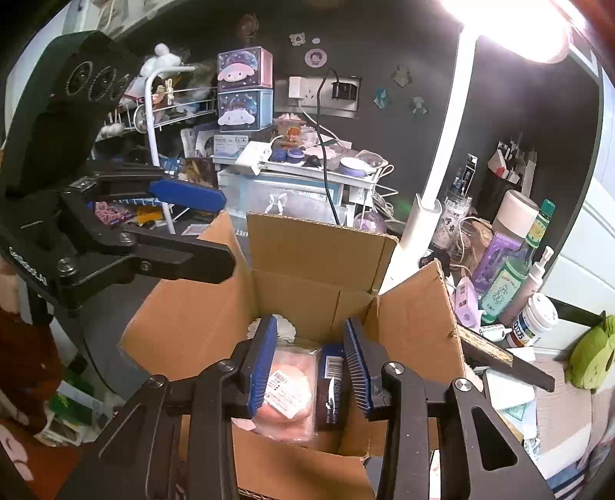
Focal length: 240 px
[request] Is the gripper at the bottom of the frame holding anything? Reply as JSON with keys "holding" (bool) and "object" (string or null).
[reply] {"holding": false, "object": null}
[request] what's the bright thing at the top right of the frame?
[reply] a white desk lamp, switched on
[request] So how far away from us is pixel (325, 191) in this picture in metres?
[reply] Depth: 0.391 metres.
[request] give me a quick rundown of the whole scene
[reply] Wrist-style view of a cluttered desk against a dark wall, with an open cardboard box in the middle holding a pink clear-wrapped item and a dark package. Black gripper fingers with blue pads are in front of the box, and another black gripper comes in from the left. Behind are a lit white lamp, a shelf with cables and cartoon-print boxes, and a group of bottles on the right.
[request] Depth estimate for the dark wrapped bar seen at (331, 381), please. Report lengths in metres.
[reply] The camera is 0.239 metres from the dark wrapped bar seen at (331, 381).
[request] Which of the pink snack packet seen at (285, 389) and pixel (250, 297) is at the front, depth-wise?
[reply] Closer: the pink snack packet seen at (285, 389)
